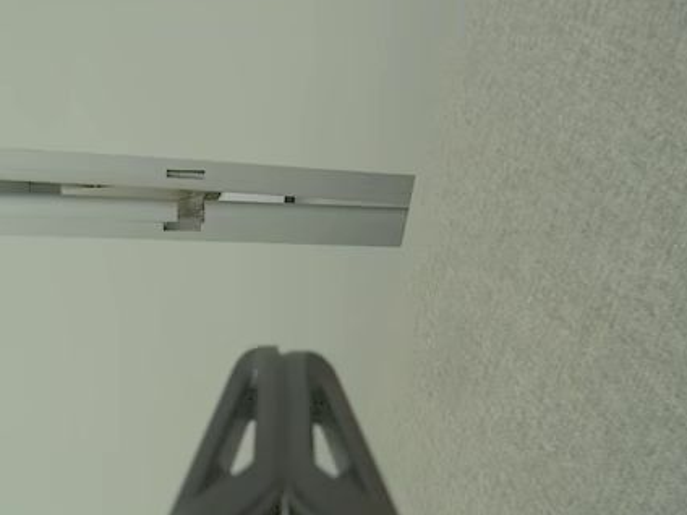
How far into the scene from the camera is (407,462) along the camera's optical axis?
1.298ft

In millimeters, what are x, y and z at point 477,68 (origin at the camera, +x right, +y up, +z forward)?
(54, 77, 346)

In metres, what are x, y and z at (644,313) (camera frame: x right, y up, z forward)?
(0.078, -0.015, 0.218)

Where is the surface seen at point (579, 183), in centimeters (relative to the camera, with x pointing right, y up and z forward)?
(7.1, 2.2, 25.5)

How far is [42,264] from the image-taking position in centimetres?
67.6

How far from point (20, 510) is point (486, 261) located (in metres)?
0.66

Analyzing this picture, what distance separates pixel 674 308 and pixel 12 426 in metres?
0.69

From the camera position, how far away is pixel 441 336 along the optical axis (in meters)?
0.36

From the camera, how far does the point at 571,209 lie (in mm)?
257

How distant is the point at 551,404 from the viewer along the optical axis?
0.26m

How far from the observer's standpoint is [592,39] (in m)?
0.26

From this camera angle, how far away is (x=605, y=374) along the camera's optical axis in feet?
0.76

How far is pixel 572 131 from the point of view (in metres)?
0.26

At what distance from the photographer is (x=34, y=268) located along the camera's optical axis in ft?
2.22
